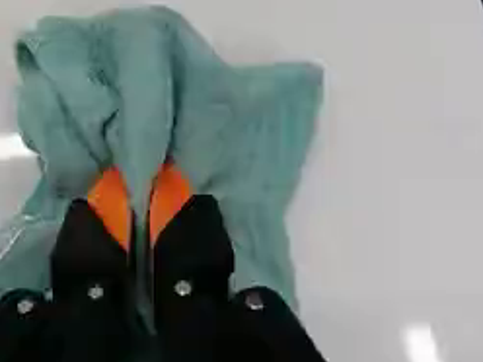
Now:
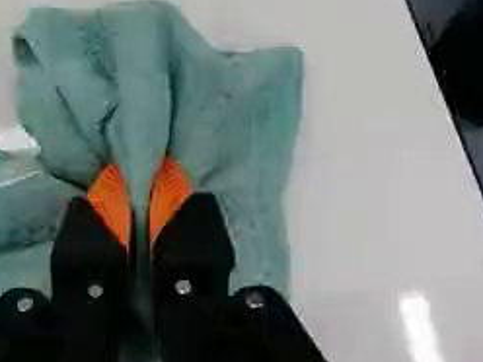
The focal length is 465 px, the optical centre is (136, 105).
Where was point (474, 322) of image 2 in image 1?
out of view
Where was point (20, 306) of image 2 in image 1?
on the gripper
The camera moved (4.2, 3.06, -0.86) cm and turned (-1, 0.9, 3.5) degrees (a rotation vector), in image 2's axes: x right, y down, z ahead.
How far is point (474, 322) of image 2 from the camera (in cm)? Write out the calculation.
Match in image 1: out of view, so can't triangulate
Depth by eye ≈ 19.6 cm
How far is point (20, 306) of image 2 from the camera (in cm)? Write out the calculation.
Match in image 1: it moves with the camera, so can't triangulate
Depth by eye ≈ 12.3 cm
